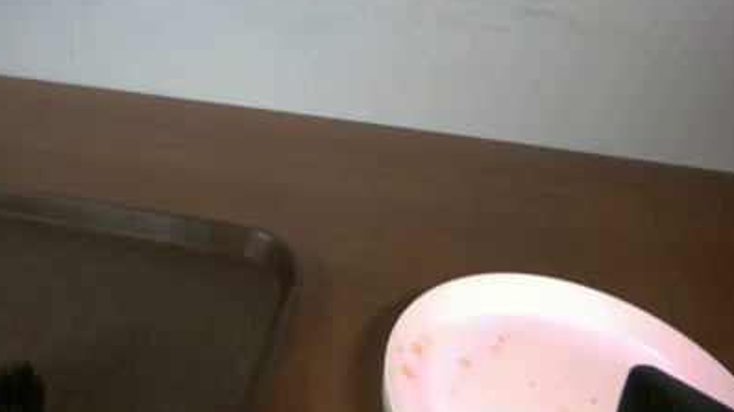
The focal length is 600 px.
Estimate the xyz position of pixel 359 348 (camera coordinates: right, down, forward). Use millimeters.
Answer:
(-5, 81, 350)

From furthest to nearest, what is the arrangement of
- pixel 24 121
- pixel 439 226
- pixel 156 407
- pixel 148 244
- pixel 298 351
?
1. pixel 24 121
2. pixel 439 226
3. pixel 148 244
4. pixel 298 351
5. pixel 156 407

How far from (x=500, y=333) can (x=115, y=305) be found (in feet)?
0.747

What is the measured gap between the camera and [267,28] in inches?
23.23

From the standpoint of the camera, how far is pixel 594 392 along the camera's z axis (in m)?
0.336

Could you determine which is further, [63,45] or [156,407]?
[63,45]

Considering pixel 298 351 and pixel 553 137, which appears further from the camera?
pixel 553 137

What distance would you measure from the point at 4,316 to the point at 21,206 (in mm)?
117

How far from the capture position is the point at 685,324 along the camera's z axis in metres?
0.405

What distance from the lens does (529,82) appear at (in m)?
0.595

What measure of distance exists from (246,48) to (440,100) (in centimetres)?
20.6

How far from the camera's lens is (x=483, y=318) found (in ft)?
1.191

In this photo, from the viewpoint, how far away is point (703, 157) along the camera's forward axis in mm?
621

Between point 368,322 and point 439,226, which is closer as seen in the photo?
point 368,322

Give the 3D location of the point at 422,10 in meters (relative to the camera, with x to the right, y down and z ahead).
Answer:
(0.052, -0.187, 0.566)

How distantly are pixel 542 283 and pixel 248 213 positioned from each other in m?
0.218

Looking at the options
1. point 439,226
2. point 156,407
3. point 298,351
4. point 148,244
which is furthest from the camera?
point 439,226

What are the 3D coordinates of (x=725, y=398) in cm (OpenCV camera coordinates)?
(18.2, 9.7, 32.2)

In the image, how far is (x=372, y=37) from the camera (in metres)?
0.585

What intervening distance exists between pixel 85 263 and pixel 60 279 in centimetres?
2.0

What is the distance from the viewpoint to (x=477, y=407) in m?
0.317

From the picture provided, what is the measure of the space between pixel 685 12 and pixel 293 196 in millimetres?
390

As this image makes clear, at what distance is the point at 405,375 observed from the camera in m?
0.314
